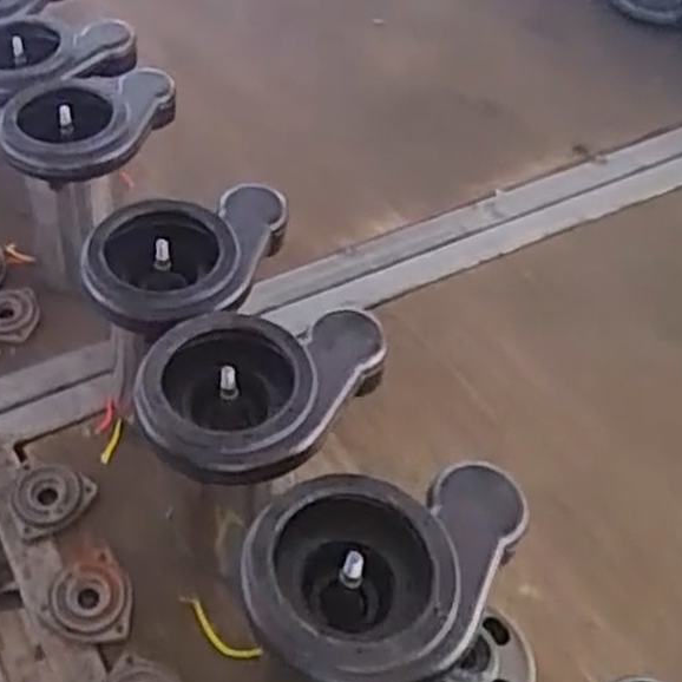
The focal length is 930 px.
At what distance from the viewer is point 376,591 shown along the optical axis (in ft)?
1.84

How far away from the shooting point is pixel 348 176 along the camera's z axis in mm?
1053

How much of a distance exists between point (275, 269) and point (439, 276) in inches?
6.44

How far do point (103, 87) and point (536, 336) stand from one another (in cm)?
46.3

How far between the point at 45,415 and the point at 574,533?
43.9cm

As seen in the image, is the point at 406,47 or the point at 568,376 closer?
the point at 568,376

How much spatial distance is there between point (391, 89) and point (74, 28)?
45.3 cm

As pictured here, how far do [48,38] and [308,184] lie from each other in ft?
1.09

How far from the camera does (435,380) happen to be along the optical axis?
2.799 ft

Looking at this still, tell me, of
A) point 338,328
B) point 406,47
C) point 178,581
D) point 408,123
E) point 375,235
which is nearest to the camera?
point 338,328

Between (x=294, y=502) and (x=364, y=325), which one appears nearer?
(x=294, y=502)

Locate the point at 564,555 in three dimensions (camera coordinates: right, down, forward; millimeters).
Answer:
(163, 158, 757)

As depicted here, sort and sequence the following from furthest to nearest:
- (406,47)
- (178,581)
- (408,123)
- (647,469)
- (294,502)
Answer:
1. (406,47)
2. (408,123)
3. (647,469)
4. (178,581)
5. (294,502)

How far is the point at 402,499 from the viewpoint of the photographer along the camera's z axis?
55.1cm

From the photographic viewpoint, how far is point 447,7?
1.34 metres

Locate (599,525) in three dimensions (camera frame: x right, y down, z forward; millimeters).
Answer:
(192, 138, 770)

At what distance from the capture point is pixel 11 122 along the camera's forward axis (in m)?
0.76

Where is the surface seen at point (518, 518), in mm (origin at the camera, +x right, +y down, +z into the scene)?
(97, 99, 563)

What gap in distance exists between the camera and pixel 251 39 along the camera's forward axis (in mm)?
1227

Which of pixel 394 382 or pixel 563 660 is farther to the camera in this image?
pixel 394 382

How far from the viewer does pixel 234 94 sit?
3.834 feet

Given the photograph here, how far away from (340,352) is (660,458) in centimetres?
31.8

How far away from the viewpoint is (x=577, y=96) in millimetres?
1201
